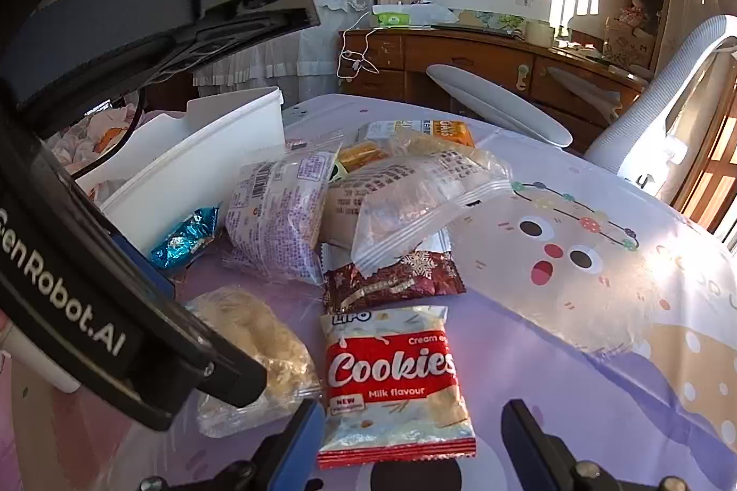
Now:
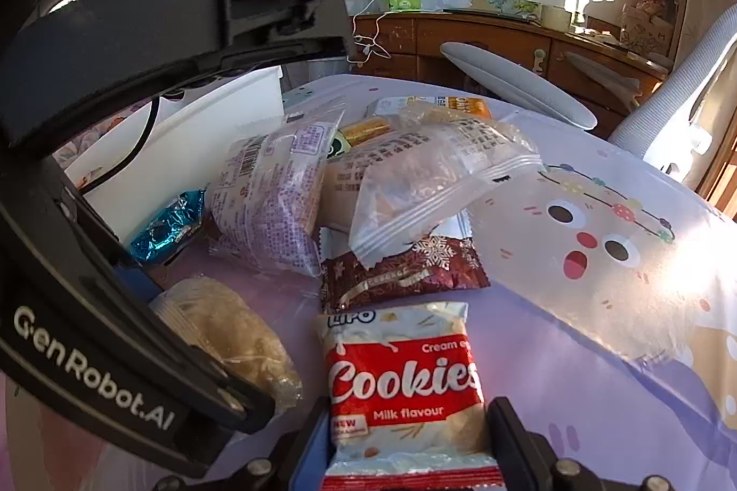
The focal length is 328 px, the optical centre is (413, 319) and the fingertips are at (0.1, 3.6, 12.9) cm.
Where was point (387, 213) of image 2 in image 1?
[381, 234]
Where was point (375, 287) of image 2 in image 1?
[370, 293]
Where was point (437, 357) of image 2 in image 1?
[420, 348]
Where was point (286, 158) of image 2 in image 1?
[293, 184]
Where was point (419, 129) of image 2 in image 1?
[405, 161]
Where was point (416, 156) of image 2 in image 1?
[403, 186]
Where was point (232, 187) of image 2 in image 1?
[245, 207]
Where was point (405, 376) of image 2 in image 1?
[394, 363]
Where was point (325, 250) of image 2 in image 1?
[326, 262]
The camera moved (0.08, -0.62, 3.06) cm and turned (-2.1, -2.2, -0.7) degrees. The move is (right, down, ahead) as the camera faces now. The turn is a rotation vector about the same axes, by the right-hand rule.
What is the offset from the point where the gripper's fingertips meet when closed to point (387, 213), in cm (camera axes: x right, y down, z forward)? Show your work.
Same point in image 1: (381, 234)
Lens distortion: small
With the camera's turn undone = (381, 234) rotated by (2.1, 2.2, 0.7) degrees = (395, 221)
Parallax in x = 395 - 387 = 8 px, too small to triangulate
Depth: about 11.4 cm
Right of the camera = (x - centre x) * depth / focal length = (387 - 413) * 11.4 / 328 = -0.9 cm
Down from the camera = (y - centre y) * depth / focal length = (213 - 319) * 11.4 / 328 = -3.7 cm
Offset = (right, down, depth) - fingertips = (-0.9, -3.7, 11.4) - (0.1, 3.6, 12.9) = (-1.0, -7.3, -1.5) cm
Would closing now pinch that exact spot? no
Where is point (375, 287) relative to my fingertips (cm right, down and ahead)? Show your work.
Same point in image 1: (370, 293)
Lens distortion: small
With the camera's turn undone = (370, 293) rotated by (2.1, 2.2, 0.7) degrees = (383, 281)
Parallax in x = 383 - 375 = 8 px, too small to triangulate
Depth: about 14.9 cm
Right of the camera = (x - centre x) * depth / focal length = (375 - 413) * 14.9 / 328 = -1.7 cm
Down from the camera = (y - centre y) * depth / focal length = (287 - 319) * 14.9 / 328 = -1.5 cm
Offset = (right, down, depth) - fingertips = (-1.7, -1.5, 14.9) - (0.1, 3.6, 12.9) = (-1.8, -5.1, 2.0) cm
Would closing now pinch that exact spot? no
